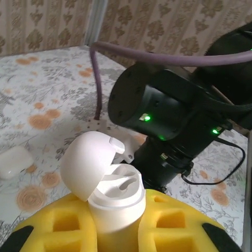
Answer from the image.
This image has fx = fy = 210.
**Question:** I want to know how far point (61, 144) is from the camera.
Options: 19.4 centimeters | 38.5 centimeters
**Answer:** 38.5 centimeters

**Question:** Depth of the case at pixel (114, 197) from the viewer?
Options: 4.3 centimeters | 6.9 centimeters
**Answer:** 6.9 centimeters

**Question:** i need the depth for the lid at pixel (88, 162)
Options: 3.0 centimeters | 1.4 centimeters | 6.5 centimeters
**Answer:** 6.5 centimeters

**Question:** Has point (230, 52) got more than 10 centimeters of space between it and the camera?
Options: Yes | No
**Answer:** Yes

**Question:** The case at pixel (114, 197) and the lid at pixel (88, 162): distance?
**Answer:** 1.5 centimeters

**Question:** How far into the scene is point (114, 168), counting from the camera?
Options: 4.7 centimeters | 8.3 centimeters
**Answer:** 8.3 centimeters

